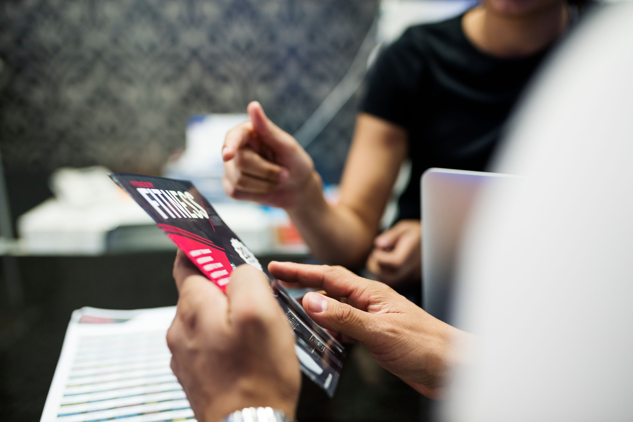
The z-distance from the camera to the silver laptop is 0.605 meters.
